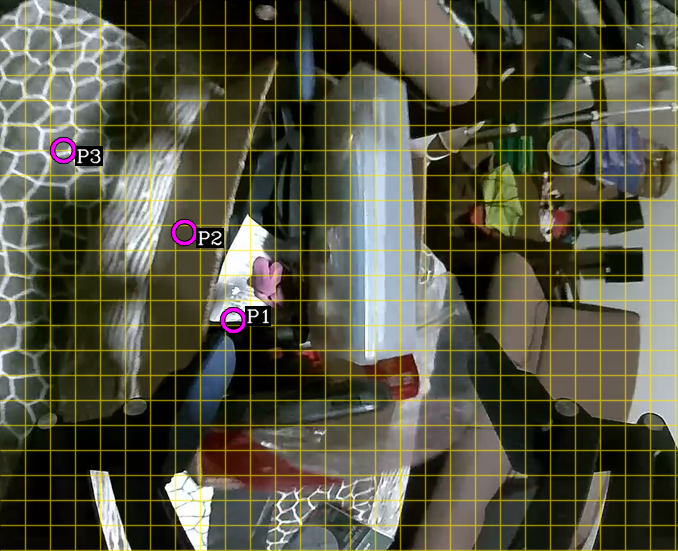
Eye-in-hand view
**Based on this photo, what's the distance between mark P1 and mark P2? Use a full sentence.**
The Euclidean distance from mark P1 to mark P2 measures 7.1cm.

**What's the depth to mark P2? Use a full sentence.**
The depth of mark P2 is 21.6cm.

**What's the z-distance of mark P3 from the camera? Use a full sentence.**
Along the camera's viewing axis, mark P3 is 19.9cm out.

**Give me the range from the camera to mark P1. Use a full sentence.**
Mark P1 has a depth from the camera of 23.7cm.

